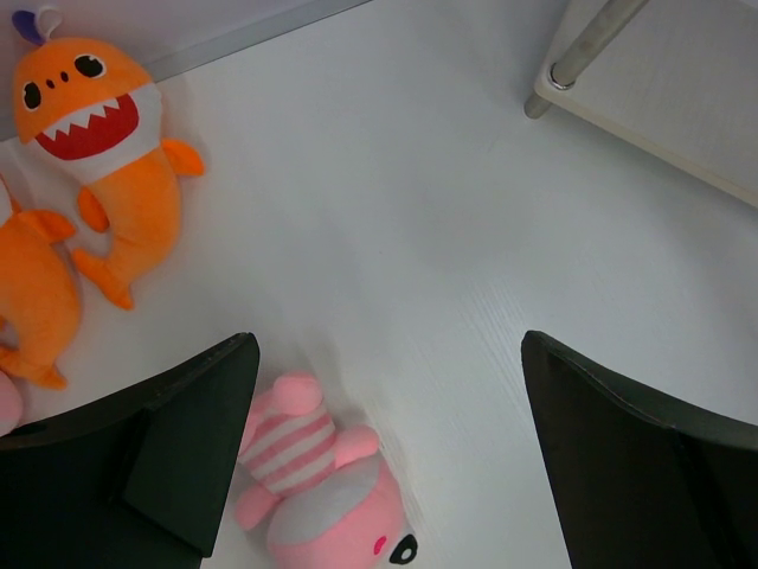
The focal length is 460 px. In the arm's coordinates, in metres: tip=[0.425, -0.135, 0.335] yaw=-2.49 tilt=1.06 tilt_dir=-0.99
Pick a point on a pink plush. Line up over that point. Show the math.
Pink plush: at (325, 480)
Spot straight below the gripper: (353, 363)
Error right in the picture ≈ -0.025 m
Error up in the picture ≈ -0.095 m
Picture right, in the arm's axes = (cos(yaw), sin(yaw)) = (cos(-2.49), sin(-2.49)) = (-0.795, -0.606)
Picture up, in the arm's axes = (-sin(yaw), cos(yaw)) = (0.606, -0.795)
Move = error right × picture right + error up × picture up = -0.025 × (-0.795, -0.606) + (-0.095) × (0.606, -0.795) = (-0.038, 0.091) m
Goal = tip + move = (0.425, -0.135) + (-0.038, 0.091) = (0.387, -0.044) m
Distance to move = √((-0.038)² + 0.091²) = 0.099 m
Lined up before moving (within 0.02 m)? 0.099 ≥ 0.02, so no
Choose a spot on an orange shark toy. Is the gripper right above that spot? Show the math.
Orange shark toy: at (88, 109)
Spot straight below the gripper: (353, 363)
Error right in the picture ≈ -0.217 m
Error up in the picture ≈ 0.197 m
Picture right, in the arm's axes = (cos(yaw), sin(yaw)) = (cos(-2.49), sin(-2.49)) = (-0.795, -0.606)
Picture up, in the arm's axes = (-sin(yaw), cos(yaw)) = (0.606, -0.795)
Move = error right × picture right + error up × picture up = -0.217 × (-0.795, -0.606) + 0.197 × (0.606, -0.795) = (0.292, -0.025) m
Goal = tip + move = (0.425, -0.135) + (0.292, -0.025) = (0.717, -0.160) m
Distance to move = √(0.292² + (-0.025)²) = 0.293 m
Lined up (within 0.02 m)? 0.293 ≥ 0.02, so no
